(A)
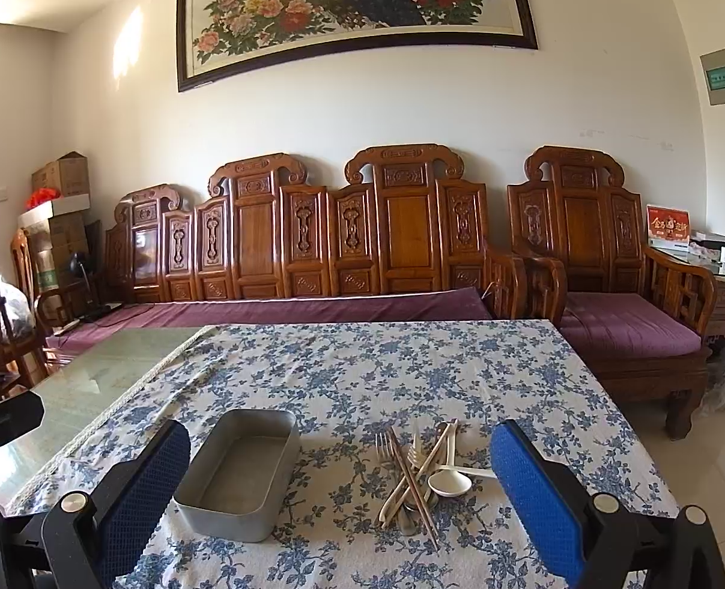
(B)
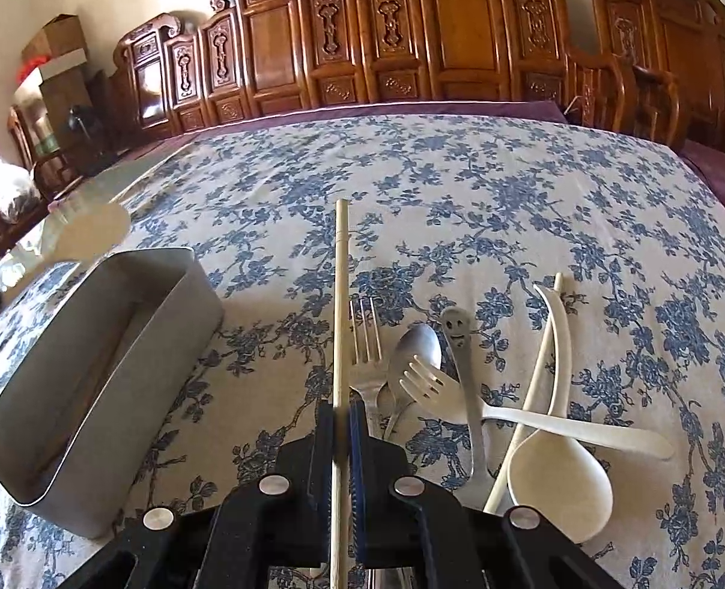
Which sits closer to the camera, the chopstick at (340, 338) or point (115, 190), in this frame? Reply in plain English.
Comparing how far the chopstick at (340, 338) and point (115, 190) are from the camera, the nearer is the chopstick at (340, 338).
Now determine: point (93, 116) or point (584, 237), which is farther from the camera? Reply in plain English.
Between point (584, 237) and point (93, 116), the one that lies farther from the camera is point (93, 116).
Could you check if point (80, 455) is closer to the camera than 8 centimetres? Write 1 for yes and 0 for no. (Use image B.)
0
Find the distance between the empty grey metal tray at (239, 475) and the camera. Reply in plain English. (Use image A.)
The image puts the empty grey metal tray at (239, 475) at a depth of 46 centimetres.
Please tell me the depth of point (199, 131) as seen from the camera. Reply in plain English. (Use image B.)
Along the camera's viewing axis, point (199, 131) is 137 centimetres out.
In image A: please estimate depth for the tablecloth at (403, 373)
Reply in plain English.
The image puts the tablecloth at (403, 373) at a depth of 72 centimetres.
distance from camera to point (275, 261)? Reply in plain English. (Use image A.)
Measured from the camera, point (275, 261) is 169 centimetres away.
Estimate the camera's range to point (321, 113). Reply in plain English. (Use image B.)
The camera depth at point (321, 113) is 115 centimetres.
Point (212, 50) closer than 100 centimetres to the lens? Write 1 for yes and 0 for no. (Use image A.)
0
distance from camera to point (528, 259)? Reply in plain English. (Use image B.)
Point (528, 259) has a depth from the camera of 27 centimetres.
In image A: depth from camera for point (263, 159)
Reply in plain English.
Seen from the camera, point (263, 159) lies at a depth of 165 centimetres.
